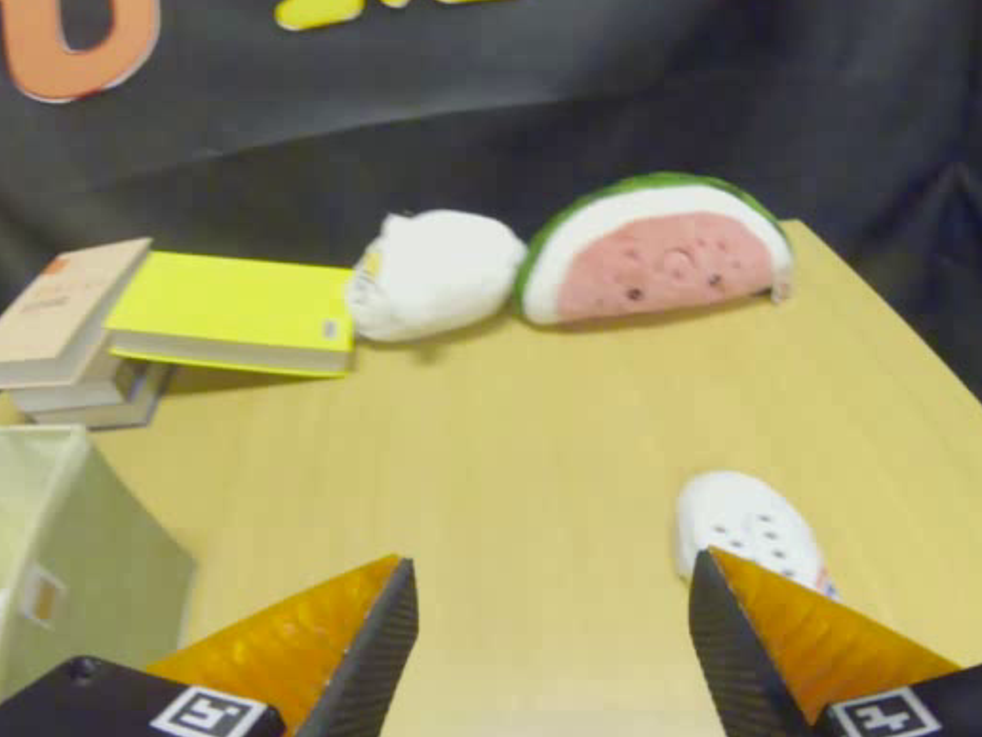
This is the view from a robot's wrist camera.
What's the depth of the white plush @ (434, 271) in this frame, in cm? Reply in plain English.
The white plush @ (434, 271) sits 59.4 centimeters from the camera.

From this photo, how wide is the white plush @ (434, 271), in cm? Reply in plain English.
The real-world width of the white plush @ (434, 271) is close to 17.9 centimeters.

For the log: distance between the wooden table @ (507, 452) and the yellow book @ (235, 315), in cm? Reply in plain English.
As the crow flies, the wooden table @ (507, 452) to the yellow book @ (235, 315) is 32.0 centimeters.

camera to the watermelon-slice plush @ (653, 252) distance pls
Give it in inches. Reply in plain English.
The camera is separated from the watermelon-slice plush @ (653, 252) by 24.1 inches.

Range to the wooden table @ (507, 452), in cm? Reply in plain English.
The wooden table @ (507, 452) appears at a camera distance of 49.6 centimeters.

